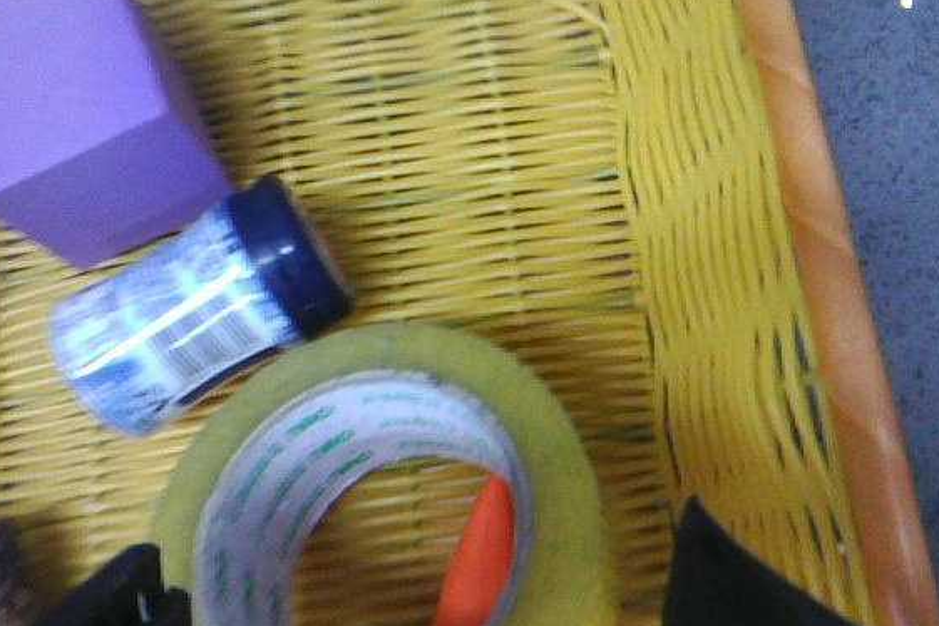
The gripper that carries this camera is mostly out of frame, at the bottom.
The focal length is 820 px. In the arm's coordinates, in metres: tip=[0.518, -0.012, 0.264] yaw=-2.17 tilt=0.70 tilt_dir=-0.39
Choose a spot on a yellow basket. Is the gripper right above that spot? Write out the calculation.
Yellow basket: at (546, 173)
Where the gripper would land: (476, 613)
Offset right in the picture: about 0.023 m
Offset up in the picture: about 0.139 m
Picture right, in the arm's axes = (cos(yaw), sin(yaw)) = (cos(-2.17), sin(-2.17)) = (-0.564, -0.826)
Picture up, in the arm's axes = (-sin(yaw), cos(yaw)) = (0.826, -0.564)
Move = offset right * picture right + offset up * picture up = 0.023 * (-0.564, -0.826) + 0.139 * (0.826, -0.564) = (0.102, -0.097) m
Target = tip + move = (0.518, -0.012) + (0.102, -0.097) = (0.620, -0.109) m
Distance to move = sqrt(0.102^2 + (-0.097)^2) = 0.141 m
Lined up (within 0.02 m)? 0.141 >= 0.02, so no
